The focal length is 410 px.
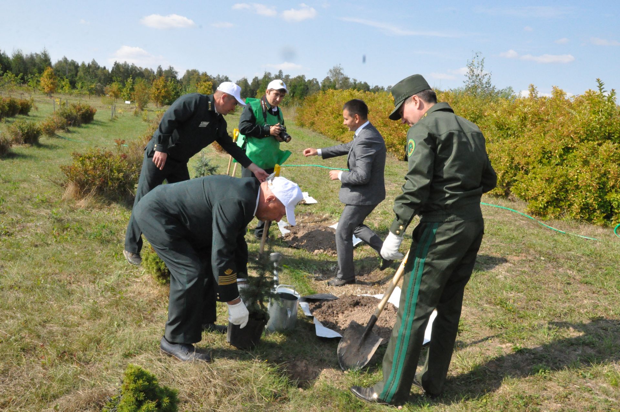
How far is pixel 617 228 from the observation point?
21.6 feet

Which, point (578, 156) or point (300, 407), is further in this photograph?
point (578, 156)

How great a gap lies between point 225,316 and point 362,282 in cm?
169

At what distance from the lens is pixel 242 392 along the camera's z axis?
2.61 metres

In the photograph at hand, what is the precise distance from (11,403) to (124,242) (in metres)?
2.37

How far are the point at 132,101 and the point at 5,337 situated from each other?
37.4 m

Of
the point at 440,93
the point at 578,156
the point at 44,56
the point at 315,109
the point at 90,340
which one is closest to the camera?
the point at 90,340

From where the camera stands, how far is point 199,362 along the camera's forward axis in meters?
2.78

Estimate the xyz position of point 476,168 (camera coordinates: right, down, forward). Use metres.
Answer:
(0.99, -0.22, 2.42)

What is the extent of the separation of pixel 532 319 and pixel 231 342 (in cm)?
271

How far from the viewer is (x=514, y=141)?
8680 mm

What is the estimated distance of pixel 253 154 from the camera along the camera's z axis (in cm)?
521

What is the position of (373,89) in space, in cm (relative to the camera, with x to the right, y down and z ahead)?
(635, -1173, 4109)

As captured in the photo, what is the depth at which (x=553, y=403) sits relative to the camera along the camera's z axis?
2664mm

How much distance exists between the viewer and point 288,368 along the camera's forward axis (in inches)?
119

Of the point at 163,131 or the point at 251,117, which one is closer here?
the point at 163,131

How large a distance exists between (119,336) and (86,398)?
734 mm

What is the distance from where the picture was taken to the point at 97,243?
4984 millimetres

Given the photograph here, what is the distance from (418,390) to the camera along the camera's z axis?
2.86m

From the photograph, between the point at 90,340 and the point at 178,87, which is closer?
the point at 90,340

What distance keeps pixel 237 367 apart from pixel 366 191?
227cm

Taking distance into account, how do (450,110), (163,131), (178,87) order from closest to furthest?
1. (450,110)
2. (163,131)
3. (178,87)

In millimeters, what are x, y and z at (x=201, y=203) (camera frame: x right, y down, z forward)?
(-713, -19, 2689)
